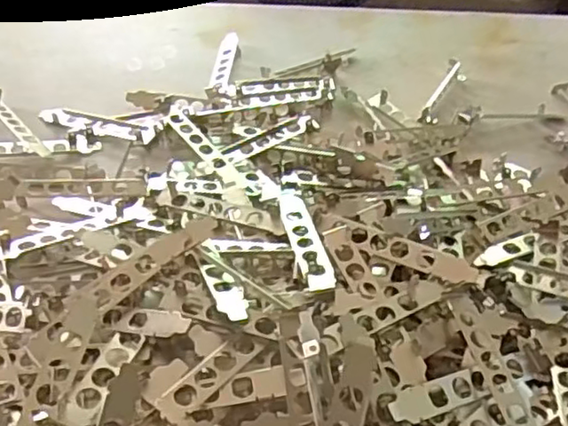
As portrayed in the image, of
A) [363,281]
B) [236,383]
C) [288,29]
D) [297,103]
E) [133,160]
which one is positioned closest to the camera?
[236,383]

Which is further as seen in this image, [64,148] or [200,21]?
[200,21]

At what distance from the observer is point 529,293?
1.482 feet

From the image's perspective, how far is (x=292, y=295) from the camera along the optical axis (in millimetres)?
408

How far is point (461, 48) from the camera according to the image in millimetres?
735

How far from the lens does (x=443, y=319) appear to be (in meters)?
0.419

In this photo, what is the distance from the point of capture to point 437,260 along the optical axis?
436 mm

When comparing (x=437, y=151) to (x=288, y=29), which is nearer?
(x=437, y=151)

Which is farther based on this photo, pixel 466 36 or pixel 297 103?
pixel 466 36

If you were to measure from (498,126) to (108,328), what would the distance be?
43.7cm

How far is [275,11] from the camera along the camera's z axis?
0.760 m

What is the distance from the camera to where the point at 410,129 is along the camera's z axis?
605 millimetres

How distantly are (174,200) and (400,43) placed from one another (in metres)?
0.378

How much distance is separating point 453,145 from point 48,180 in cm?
36.1

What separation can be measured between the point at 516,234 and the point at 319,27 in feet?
1.197

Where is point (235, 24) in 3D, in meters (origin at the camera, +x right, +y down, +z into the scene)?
(-0.056, -0.217, 0.736)

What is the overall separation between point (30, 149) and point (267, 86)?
23.6 cm

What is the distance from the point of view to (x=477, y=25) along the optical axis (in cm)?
78.5

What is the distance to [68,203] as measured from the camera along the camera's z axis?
0.496 meters

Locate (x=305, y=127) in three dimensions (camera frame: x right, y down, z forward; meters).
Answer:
(0.019, -0.075, 0.562)

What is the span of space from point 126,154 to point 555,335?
1.201 feet

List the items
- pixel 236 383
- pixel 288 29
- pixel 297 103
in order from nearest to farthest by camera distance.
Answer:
pixel 236 383 → pixel 297 103 → pixel 288 29

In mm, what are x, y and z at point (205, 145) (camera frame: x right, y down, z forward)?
(-68, -58, 555)
